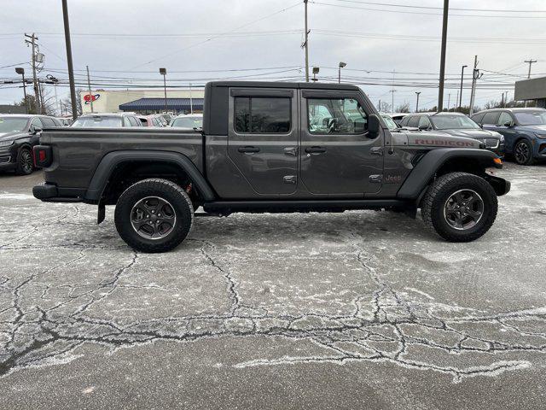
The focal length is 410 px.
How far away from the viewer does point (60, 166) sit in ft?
15.1

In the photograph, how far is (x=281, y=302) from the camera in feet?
11.4

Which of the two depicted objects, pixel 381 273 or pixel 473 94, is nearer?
pixel 381 273

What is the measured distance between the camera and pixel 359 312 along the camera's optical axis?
3322mm

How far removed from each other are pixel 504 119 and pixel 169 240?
13.0 metres

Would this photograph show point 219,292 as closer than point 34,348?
No

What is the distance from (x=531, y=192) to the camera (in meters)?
8.57

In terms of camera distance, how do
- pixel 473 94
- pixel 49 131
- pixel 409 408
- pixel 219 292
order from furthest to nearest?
pixel 473 94 → pixel 49 131 → pixel 219 292 → pixel 409 408

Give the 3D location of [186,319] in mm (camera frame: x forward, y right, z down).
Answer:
(3184, -668, 885)

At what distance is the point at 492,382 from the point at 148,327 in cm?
231

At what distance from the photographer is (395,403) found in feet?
7.41

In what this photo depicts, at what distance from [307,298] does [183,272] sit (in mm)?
1352

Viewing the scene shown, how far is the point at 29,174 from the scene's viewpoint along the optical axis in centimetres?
1149

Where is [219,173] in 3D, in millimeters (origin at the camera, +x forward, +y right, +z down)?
(4766, -615, -359)

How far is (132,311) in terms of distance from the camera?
332 cm

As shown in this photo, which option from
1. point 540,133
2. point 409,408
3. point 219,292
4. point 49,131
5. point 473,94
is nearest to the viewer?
point 409,408

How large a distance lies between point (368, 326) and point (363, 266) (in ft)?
4.40

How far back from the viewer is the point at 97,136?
458cm

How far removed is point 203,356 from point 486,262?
3.34m

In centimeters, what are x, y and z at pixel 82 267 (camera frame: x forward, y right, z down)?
(431, -199, 65)

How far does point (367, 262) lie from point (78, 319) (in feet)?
9.36

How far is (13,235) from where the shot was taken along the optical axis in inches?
218

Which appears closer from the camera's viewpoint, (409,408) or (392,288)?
(409,408)
